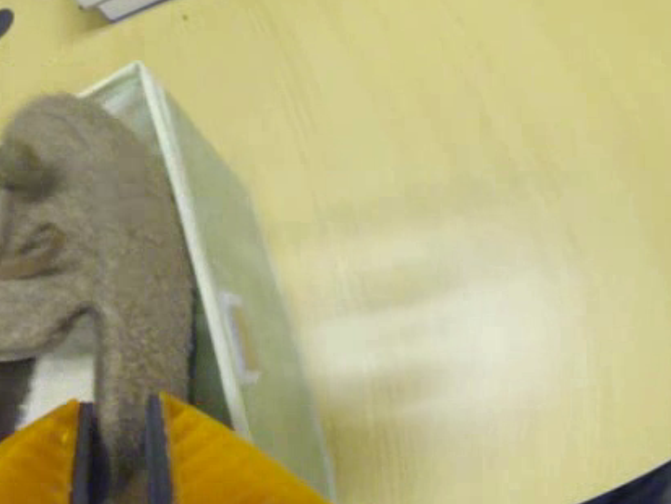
Compared with the surface at (325, 64), is the surface at (488, 312) closer to the camera? Answer yes or no. Answer: yes
Estimate the distance from the camera to the counter at (514, 134). Answer in centimetres. Answer: 36.0
Distance between the counter at (514, 134) and the surface at (338, 443) please
Answer in centimetres. Answer: 26.0
Could you work out the distance between the surface at (488, 312) and the surface at (566, 121) (centimetres)? Answer: 16.1
What's the distance to the surface at (338, 443) from the camera position (centimetres)? Answer: 33.5
How far is the surface at (205, 194) from me, looking through this camera (centimetres)? Answer: 23.7
Depth of the surface at (566, 121) from the viewer (centimetres)? Answer: 35.4
Camera distance of the surface at (260, 108) (centimetres)? Answer: 40.1
